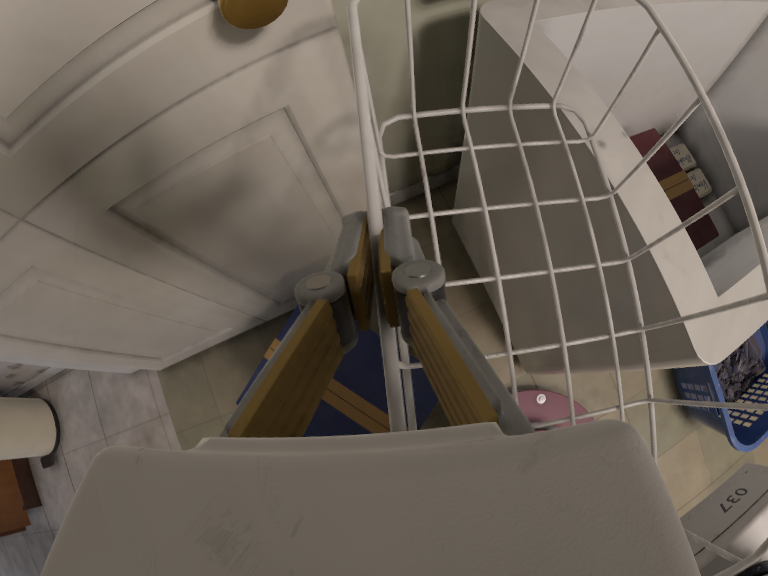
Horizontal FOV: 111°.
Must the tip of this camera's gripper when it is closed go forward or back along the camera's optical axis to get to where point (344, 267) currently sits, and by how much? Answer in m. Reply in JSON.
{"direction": "back", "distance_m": 0.034}

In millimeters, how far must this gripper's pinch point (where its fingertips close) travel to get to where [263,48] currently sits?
281

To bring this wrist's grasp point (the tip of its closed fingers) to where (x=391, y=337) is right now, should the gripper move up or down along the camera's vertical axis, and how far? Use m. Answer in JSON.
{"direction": "down", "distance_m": 0.036}

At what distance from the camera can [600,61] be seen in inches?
20.91

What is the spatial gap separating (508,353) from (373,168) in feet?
0.617

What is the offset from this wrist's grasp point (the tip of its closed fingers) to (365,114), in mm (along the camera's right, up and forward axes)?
(-6, 62, -2)

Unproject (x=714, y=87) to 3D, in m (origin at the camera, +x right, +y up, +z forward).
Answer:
(0.946, 0.574, 0.747)

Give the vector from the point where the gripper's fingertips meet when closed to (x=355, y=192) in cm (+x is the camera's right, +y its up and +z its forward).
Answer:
(-4.6, 14.7, 49.5)

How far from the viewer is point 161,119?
0.338 meters

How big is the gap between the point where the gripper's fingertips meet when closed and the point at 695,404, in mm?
239

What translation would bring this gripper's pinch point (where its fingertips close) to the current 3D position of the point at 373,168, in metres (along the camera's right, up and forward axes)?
(-0.002, 0.034, -0.008)

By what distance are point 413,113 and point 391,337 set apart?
0.836 feet

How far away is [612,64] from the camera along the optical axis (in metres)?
0.548

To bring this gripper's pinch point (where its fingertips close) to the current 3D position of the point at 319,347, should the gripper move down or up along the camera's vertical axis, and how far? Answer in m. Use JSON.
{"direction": "down", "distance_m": 0.035}

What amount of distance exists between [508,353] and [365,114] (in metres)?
0.203

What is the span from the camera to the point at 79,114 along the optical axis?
27.2 cm

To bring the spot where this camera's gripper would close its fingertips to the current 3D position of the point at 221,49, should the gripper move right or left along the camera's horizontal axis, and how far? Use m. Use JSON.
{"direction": "left", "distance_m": 0.147}

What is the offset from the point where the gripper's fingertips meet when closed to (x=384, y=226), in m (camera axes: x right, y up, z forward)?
(0.003, 0.008, -0.012)

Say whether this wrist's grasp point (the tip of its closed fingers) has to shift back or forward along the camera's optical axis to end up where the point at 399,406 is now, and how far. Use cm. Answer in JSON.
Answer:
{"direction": "back", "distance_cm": 3.0}

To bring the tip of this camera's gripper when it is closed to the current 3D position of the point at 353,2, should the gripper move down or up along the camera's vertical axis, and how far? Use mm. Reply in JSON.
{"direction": "up", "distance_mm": 149}
